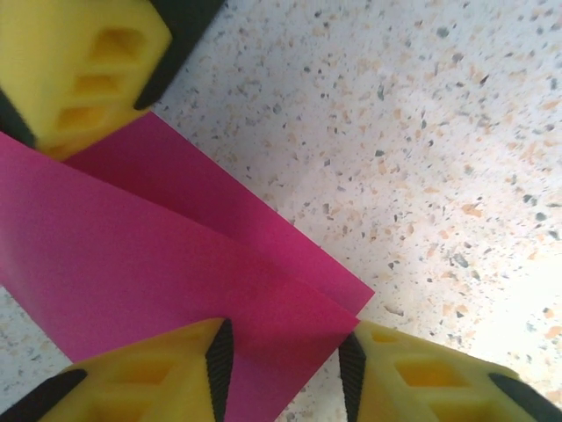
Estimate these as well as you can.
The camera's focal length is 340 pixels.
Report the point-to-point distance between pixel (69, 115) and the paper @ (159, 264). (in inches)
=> 1.6in
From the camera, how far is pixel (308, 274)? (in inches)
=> 4.6in
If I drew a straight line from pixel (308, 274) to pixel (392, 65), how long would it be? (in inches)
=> 3.1in
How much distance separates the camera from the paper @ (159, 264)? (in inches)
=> 3.5in
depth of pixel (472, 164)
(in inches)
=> 4.4in
